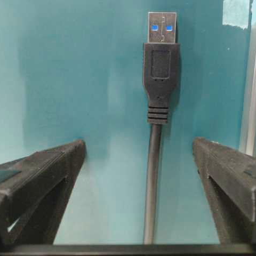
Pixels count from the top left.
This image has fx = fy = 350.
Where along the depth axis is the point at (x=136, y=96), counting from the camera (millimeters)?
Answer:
Maybe 161mm.
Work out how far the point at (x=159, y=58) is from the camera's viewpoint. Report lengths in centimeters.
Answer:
About 14.9cm.
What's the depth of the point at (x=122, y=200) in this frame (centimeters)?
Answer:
Around 18.0cm.
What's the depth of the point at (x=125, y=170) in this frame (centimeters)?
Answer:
Maybe 17.4cm.
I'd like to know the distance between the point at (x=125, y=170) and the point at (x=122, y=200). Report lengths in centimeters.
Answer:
About 1.8cm apart.
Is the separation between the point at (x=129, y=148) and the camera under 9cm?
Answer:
No.
